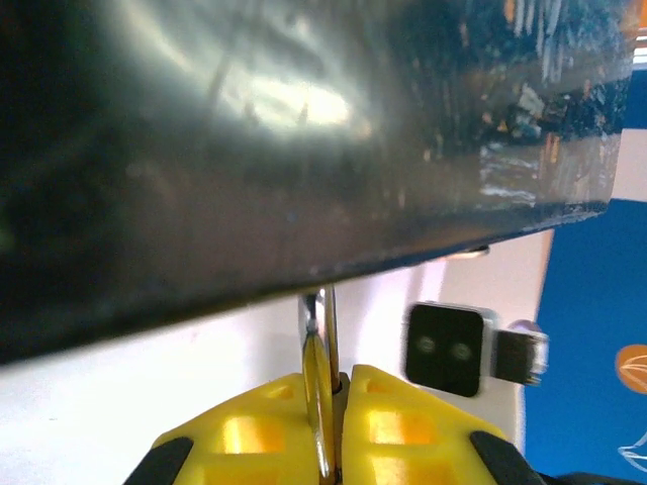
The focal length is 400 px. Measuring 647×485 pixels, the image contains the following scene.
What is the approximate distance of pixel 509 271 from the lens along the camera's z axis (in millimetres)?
606

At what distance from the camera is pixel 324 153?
5.1 centimetres

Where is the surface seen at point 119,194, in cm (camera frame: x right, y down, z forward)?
(-2.0, -0.4, 3.8)

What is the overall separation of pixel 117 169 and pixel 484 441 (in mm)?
63

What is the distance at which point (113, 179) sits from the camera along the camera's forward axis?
3.8cm

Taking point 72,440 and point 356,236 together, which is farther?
point 72,440

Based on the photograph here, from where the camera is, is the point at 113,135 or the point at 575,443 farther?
the point at 575,443

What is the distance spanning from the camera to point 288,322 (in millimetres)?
228

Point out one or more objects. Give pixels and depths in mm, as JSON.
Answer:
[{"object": "blue wall panel", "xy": [596, 354], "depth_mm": 535}, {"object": "thin silver shackle", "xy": [327, 308], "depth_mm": 74}, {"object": "black square block", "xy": [445, 349], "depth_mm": 195}, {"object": "padlock", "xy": [320, 399], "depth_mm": 74}]

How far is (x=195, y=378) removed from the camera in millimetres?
171

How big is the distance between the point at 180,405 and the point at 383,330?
0.243 metres

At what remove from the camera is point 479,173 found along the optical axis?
0.072m

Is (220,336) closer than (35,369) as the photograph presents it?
No

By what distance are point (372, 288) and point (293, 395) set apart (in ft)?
0.857

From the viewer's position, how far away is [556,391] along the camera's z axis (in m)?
0.544

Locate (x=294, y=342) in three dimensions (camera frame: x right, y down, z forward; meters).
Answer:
(-0.018, 0.061, 0.238)

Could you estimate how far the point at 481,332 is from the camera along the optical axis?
7.36 inches

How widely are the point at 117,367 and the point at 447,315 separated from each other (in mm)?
145
